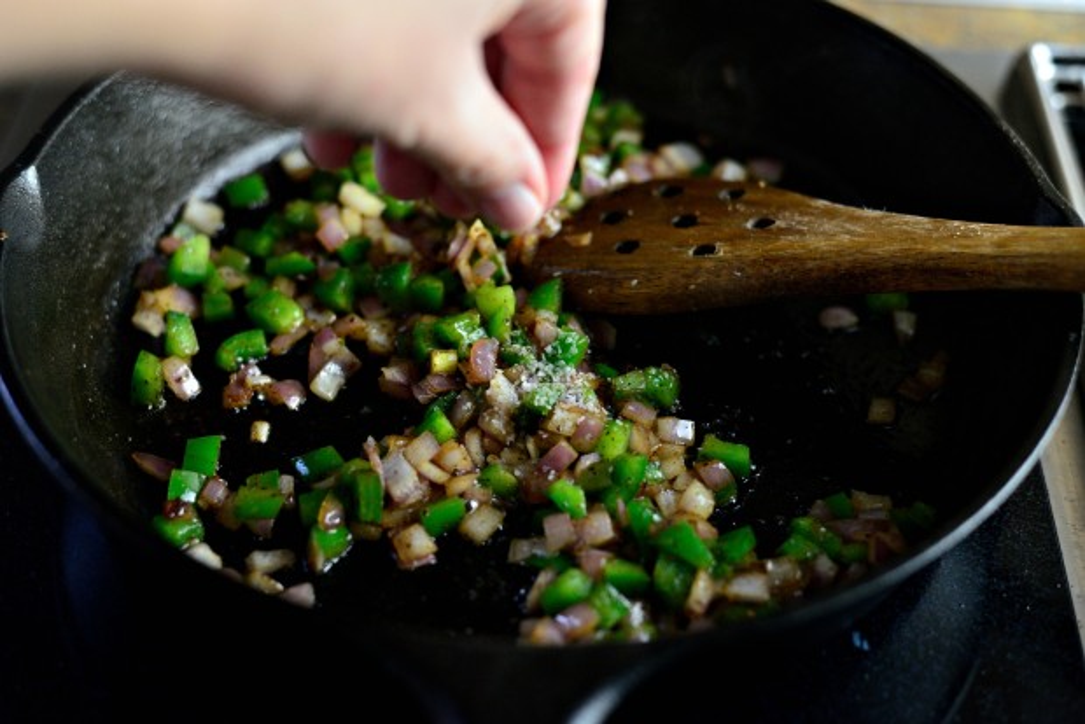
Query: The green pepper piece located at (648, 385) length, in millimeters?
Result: It's 17 millimetres long.
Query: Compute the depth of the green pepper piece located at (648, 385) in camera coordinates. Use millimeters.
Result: It's 464 millimetres away.
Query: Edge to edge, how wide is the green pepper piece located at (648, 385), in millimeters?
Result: My estimate is 9 millimetres.
